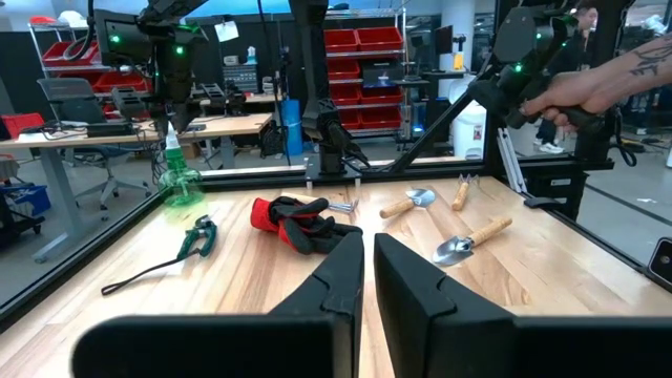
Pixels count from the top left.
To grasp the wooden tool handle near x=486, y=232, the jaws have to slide right.
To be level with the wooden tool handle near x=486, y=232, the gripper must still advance 34.0 cm.
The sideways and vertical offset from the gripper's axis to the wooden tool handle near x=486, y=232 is 20.0 cm to the right and 16.4 cm down.
